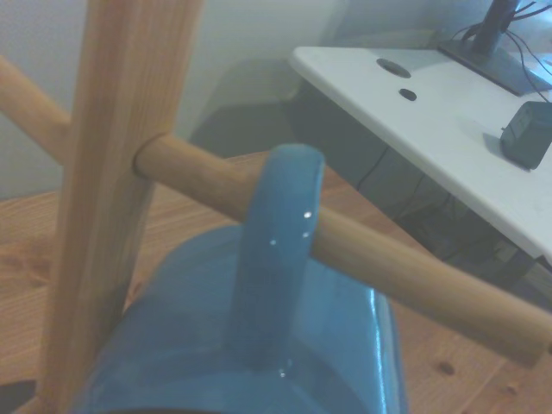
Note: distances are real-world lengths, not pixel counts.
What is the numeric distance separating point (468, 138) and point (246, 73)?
383mm

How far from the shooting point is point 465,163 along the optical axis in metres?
0.713

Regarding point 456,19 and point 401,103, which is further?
point 456,19

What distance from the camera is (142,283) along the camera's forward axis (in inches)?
14.60

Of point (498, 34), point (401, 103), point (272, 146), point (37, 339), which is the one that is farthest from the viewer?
point (498, 34)

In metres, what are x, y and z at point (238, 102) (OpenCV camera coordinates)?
(-0.065, -0.194, 0.951)

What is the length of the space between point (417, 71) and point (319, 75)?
282mm

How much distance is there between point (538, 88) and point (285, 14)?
0.644m

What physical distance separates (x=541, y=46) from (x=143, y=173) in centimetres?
202.9

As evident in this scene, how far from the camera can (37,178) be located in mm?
767

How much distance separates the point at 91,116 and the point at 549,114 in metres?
0.779

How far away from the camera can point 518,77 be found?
1.196 metres

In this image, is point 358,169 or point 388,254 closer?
point 388,254

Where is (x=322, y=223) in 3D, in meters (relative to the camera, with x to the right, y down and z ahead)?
(0.009, 0.002, 0.095)

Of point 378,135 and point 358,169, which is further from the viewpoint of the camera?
point 358,169

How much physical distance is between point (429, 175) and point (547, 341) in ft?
2.039

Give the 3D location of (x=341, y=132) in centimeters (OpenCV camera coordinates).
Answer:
(16.1, -18.5, 126.4)

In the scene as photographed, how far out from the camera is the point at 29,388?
0.906 ft

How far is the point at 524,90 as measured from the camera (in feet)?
3.714

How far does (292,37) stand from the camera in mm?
946

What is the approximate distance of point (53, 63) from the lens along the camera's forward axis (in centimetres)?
66.9

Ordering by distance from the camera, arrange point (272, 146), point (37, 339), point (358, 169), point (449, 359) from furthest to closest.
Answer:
1. point (358, 169)
2. point (272, 146)
3. point (449, 359)
4. point (37, 339)

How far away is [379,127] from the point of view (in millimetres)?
717
